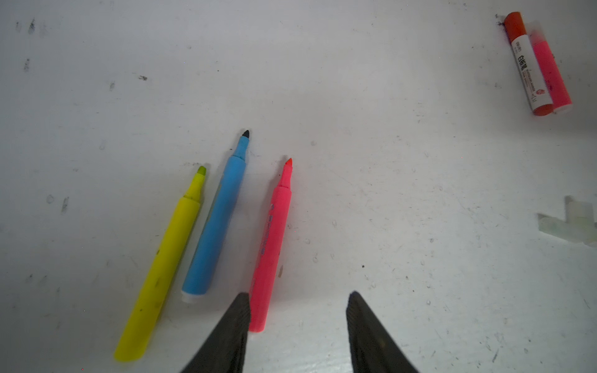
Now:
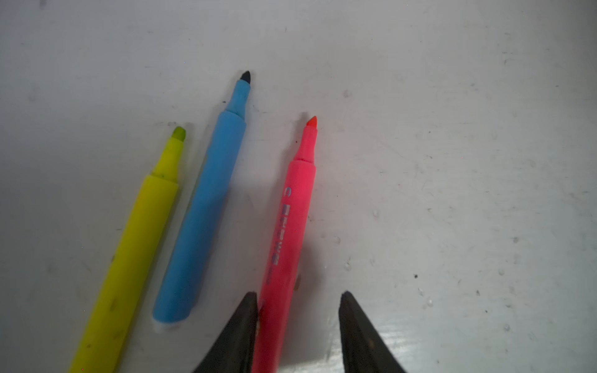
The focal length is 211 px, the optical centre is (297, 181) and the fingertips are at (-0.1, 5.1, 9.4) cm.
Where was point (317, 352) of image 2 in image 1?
[293, 321]
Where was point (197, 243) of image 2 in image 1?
[213, 242]
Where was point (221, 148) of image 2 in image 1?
[230, 179]
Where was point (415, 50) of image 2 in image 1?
[358, 114]
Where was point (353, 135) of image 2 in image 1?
[318, 170]
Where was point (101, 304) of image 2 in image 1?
[149, 282]
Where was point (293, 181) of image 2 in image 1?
[276, 201]
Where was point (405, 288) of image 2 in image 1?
[355, 274]
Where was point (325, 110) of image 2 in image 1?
[298, 154]
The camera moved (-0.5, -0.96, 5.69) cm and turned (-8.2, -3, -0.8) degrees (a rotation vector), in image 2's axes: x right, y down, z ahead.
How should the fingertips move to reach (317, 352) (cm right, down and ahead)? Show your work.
In image 1: (293, 321)
Lens distortion: small
Without the rotation = (293, 321) rotated by (8.2, 3, 0.8) degrees = (302, 281)
Disparity in y = 281 - 352 = -71 px
Pixels from centre = 281 - 181 = 100 px
Depth = (focal length · move down - pixels from centre · move ahead) / disparity = (211 · (-0.96) - 100 · 5.69) / (-71) = (-202.56 - 569) / (-71) = -771.56 / (-71) = 10.9 cm
Right of the camera ≈ 1.1 cm
Down from the camera ≈ 8.3 cm
From the fingertips = (right, down, depth) - fingertips = (1.1, 8.3, 10.9) - (-0.1, 5.1, 9.4) = (1.2, 3.2, 1.5) cm
Between the fingers? no
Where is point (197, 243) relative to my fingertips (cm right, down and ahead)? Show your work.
In image 1: (213, 242)
Lens distortion: small, but non-square pixels can throw off triangulation
Depth by eye ≈ 9.7 cm
Right of the camera = (x - centre x) · depth / focal length = (197 - 297) · 9.7 / 211 = -4.6 cm
Down from the camera = (y - centre y) · depth / focal length = (243 - 181) · 9.7 / 211 = 2.9 cm
From the fingertips = (right, down, depth) - fingertips = (-4.6, 2.9, 9.7) - (-0.1, 5.1, 9.4) = (-4.5, -2.2, 0.3) cm
Between the fingers? no
